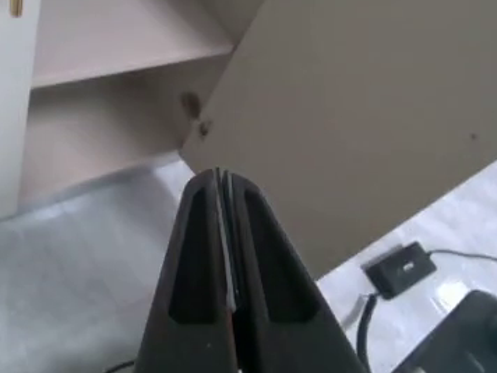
Q: how far away is the small black box at (399, 266) from the camera in this shot
No need to be exact.
A: The depth is 1.2 meters.
Q: open gripper how much for the small black box at (399, 266)? No need to be exact.
A: Somewhere near 0.1 meters.
